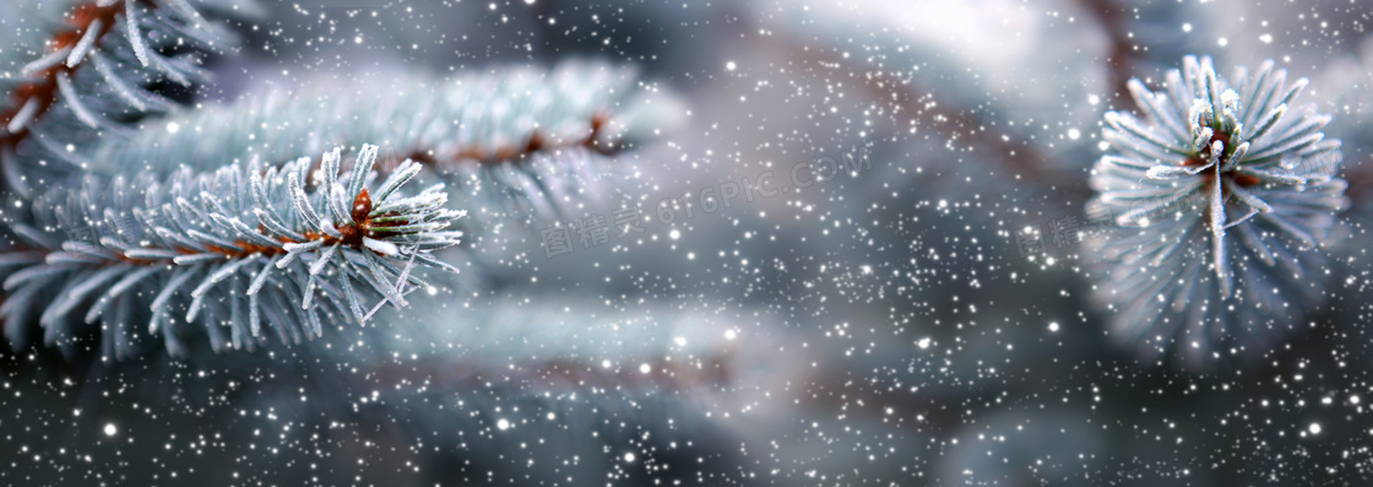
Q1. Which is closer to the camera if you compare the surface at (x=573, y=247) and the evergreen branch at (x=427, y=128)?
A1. The evergreen branch at (x=427, y=128).

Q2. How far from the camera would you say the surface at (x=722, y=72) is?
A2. 0.213m.

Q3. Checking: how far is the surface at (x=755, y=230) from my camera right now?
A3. 0.214m.

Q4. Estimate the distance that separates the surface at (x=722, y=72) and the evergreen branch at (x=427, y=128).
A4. 0.068m.

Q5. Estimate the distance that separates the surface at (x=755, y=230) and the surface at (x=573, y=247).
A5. 0.041m.

